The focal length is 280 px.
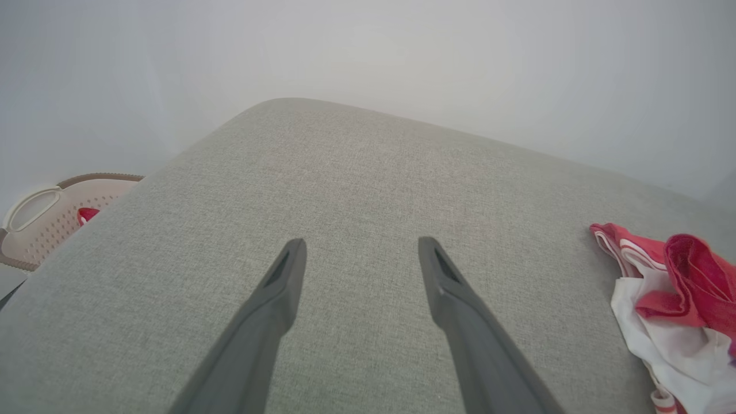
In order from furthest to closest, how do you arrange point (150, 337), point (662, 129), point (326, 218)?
point (662, 129) > point (326, 218) > point (150, 337)

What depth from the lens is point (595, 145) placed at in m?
0.601

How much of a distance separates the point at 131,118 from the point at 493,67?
33.28 inches

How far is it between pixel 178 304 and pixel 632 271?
14.19 inches

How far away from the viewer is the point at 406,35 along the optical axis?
1.753 feet

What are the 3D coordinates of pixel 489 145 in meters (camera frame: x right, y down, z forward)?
(0.180, -0.078, 0.405)

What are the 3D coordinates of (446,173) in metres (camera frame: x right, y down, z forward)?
(0.098, -0.030, 0.336)

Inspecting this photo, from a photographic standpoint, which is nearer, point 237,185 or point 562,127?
point 237,185

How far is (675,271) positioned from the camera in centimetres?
20.2

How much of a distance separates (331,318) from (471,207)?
0.182m

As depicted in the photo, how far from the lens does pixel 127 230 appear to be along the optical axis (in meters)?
0.226

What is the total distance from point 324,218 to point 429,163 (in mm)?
163

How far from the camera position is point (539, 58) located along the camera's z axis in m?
0.519

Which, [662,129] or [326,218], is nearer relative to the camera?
[326,218]

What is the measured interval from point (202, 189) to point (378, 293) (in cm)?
19.4

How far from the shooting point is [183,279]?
0.657ft

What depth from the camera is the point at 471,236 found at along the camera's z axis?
0.263 metres

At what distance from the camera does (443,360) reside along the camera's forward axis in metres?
0.185

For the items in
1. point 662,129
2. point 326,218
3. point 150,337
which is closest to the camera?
point 150,337

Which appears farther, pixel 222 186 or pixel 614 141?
pixel 614 141

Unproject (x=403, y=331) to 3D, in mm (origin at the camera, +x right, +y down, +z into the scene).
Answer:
(28, 92, 196)

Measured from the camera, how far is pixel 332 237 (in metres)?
0.243

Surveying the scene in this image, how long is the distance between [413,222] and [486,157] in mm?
176
